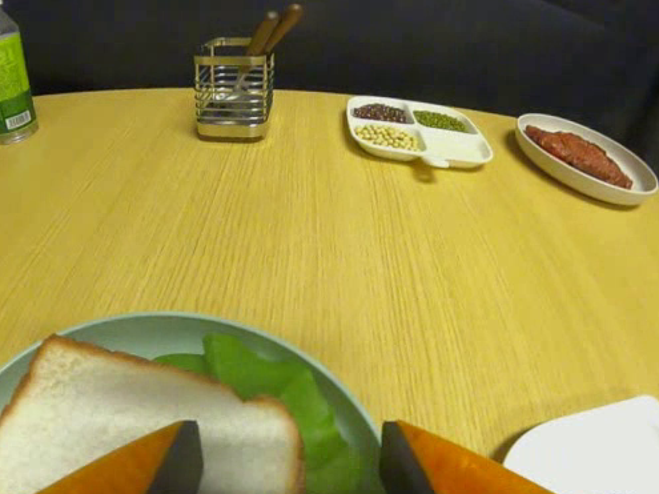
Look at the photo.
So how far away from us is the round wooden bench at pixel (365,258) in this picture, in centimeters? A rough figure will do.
About 30 cm.

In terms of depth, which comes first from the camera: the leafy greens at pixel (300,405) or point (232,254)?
The leafy greens at pixel (300,405).

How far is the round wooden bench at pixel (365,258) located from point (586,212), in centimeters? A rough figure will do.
About 26 cm.

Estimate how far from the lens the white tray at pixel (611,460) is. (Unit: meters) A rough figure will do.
About 0.18 m.

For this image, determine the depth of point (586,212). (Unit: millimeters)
About 395 mm.

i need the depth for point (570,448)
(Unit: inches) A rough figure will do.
About 7 in.

